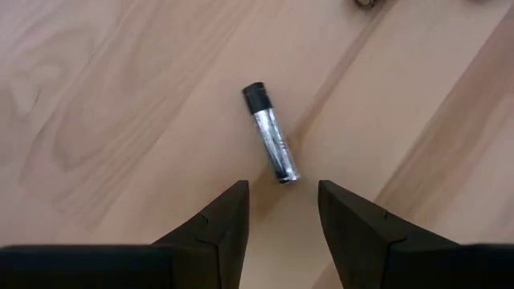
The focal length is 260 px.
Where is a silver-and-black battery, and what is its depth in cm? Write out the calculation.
Pixel: (255, 95)
Edges: (251, 84), (290, 182)
Apparent span = √((290 - 251)² + (182 - 84)²) = 105 px
Actual span ≈ 4.3 cm
Distance = focal length × actual span / apparent span = 260 × 4.3 / 105 = 10.6 cm
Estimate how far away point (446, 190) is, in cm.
11.0
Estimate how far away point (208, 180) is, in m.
0.116
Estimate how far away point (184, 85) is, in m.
0.115
